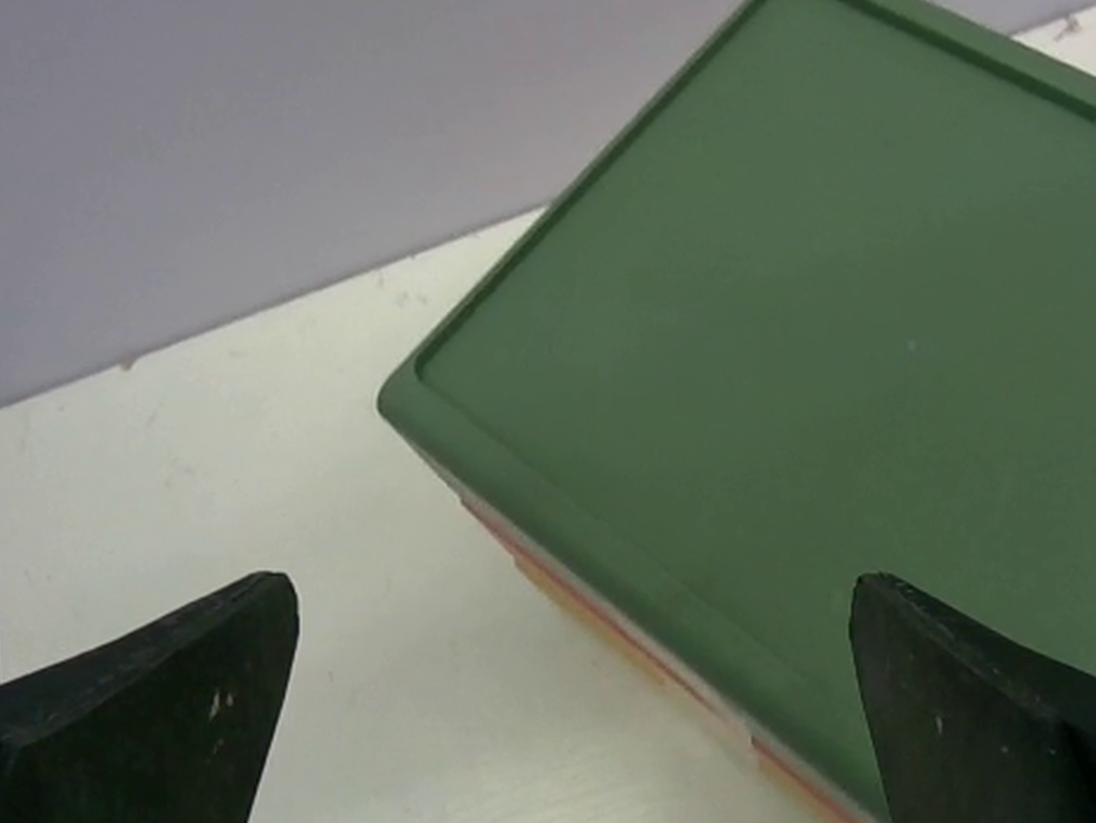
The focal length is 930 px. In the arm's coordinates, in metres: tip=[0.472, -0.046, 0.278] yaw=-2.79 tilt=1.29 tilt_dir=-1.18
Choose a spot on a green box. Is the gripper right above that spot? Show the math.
Green box: at (906, 381)
Where the gripper would land: (695, 778)
Offset right in the picture: about 0.069 m
Offset up in the picture: about 0.066 m
Picture right, in the arm's axes = (cos(yaw), sin(yaw)) = (cos(-2.79), sin(-2.79)) = (-0.939, -0.344)
Picture up, in the arm's axes = (-sin(yaw), cos(yaw)) = (0.344, -0.939)
Move = offset right * picture right + offset up * picture up = 0.069 * (-0.939, -0.344) + 0.066 * (0.344, -0.939) = (-0.042, -0.086) m
Target = tip + move = (0.472, -0.046) + (-0.042, -0.086) = (0.430, -0.132) m
Distance to move = sqrt((-0.042)^2 + (-0.086)^2) = 0.096 m
Lined up (within 0.02 m)? 0.096 >= 0.02, so no
